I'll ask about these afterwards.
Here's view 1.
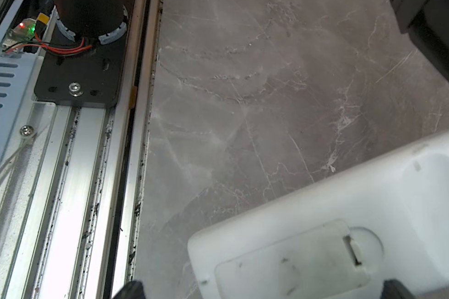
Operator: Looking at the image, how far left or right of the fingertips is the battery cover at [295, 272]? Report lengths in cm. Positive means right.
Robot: +1.2
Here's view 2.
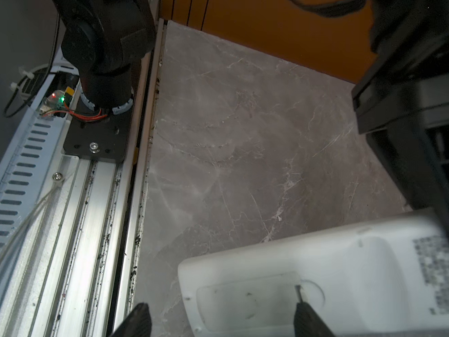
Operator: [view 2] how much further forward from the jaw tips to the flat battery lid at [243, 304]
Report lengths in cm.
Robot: 2.0
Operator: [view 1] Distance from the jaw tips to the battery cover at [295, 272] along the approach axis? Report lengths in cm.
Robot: 2.0
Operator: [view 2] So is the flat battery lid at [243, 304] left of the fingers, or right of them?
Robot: right
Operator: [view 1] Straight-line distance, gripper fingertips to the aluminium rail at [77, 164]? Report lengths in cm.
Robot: 24.6
